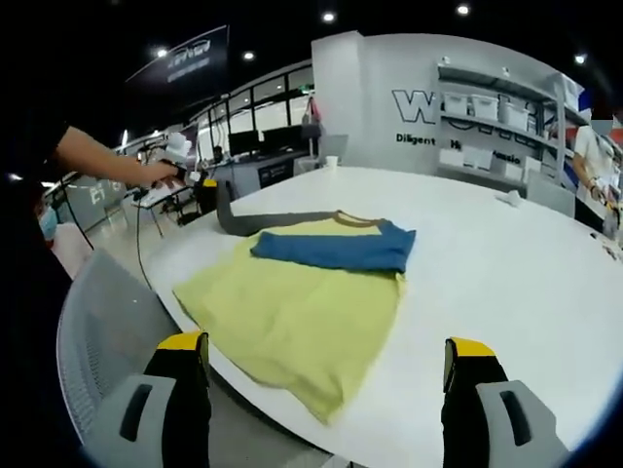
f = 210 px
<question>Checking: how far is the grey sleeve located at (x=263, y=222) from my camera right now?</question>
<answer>Looking through the camera, the grey sleeve located at (x=263, y=222) is about 0.550 metres away.</answer>
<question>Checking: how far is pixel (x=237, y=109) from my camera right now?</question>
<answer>Looking through the camera, pixel (x=237, y=109) is about 3.898 metres away.</answer>
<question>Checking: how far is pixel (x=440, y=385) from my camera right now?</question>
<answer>Looking through the camera, pixel (x=440, y=385) is about 0.153 metres away.</answer>
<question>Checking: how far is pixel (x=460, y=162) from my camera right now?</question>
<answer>Looking through the camera, pixel (x=460, y=162) is about 1.651 metres away.</answer>
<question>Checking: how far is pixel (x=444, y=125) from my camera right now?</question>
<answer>Looking through the camera, pixel (x=444, y=125) is about 1.949 metres away.</answer>
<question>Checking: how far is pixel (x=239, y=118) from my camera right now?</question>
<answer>Looking through the camera, pixel (x=239, y=118) is about 3.997 metres away.</answer>
